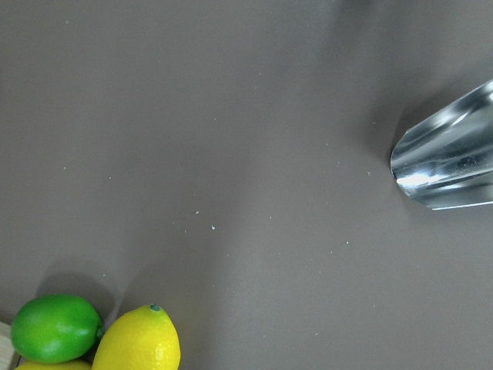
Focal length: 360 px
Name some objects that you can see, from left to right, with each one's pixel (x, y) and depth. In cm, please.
green lime: [54, 328]; 27.8 cm
yellow lemon: [145, 338]; 27.3 cm
metal scoop: [444, 161]; 29.2 cm

